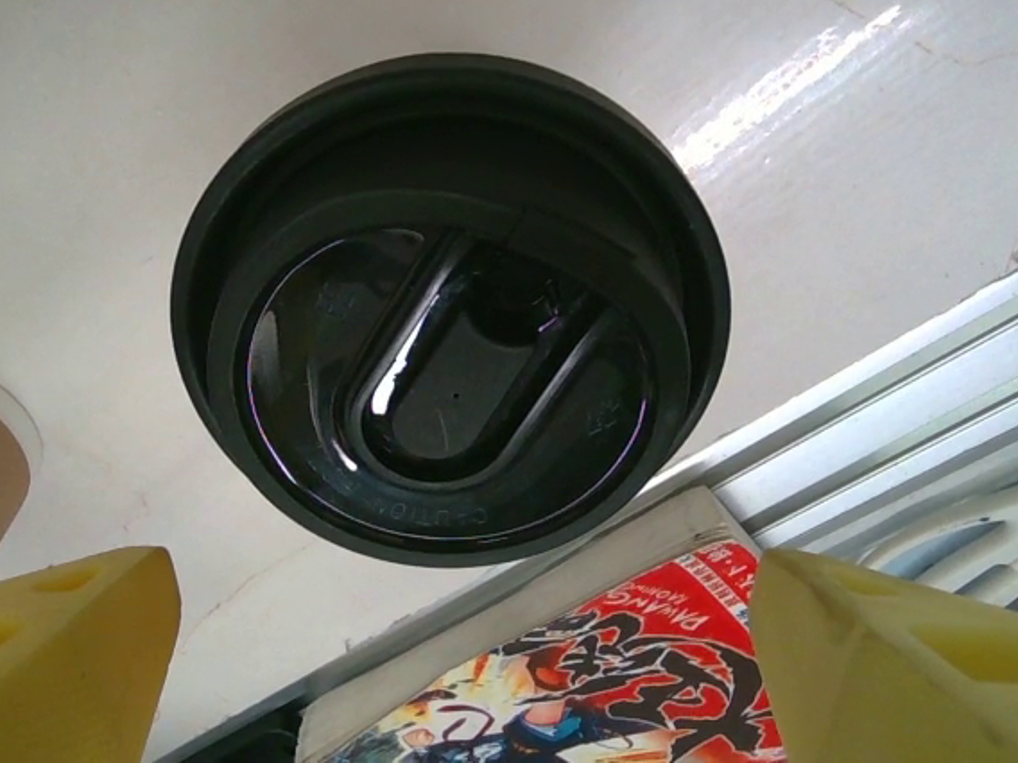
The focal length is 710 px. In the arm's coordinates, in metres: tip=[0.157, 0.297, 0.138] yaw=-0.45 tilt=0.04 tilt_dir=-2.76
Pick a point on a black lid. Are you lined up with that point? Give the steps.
Black lid: at (452, 307)
Where the gripper would land: (470, 489)
Offset right in the picture ≈ -0.002 m
Offset up in the picture ≈ 0.032 m
Picture right, in the arm's axes = (cos(yaw), sin(yaw)) = (cos(-0.45), sin(-0.45)) = (0.900, -0.435)
Picture up, in the arm's axes = (-sin(yaw), cos(yaw)) = (0.435, 0.900)
Move = offset right × picture right + offset up × picture up = -0.002 × (0.900, -0.435) + 0.032 × (0.435, 0.900) = (0.012, 0.030) m
New position = tip + move = (0.157, 0.297) + (0.012, 0.030) = (0.169, 0.327) m
Distance to move = √(0.012² + 0.030²) = 0.032 m
Lined up (within 0.02 m)? 0.032 ≥ 0.02, so no
